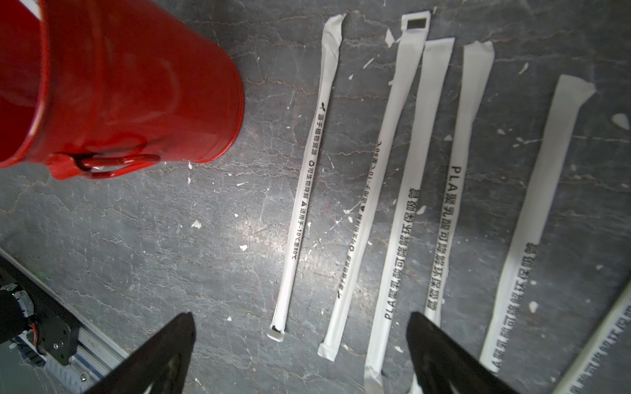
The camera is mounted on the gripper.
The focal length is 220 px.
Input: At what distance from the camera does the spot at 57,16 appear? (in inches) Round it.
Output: Approx. 3 in.
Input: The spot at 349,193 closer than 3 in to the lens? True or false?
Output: False.
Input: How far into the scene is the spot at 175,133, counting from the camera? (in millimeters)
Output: Approx. 128 mm.
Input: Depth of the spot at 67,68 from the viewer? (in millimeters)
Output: Approx. 76 mm.
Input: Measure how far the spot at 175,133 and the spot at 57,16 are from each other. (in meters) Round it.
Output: Approx. 0.06 m.
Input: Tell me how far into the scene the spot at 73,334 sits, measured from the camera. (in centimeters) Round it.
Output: Approx. 28 cm.
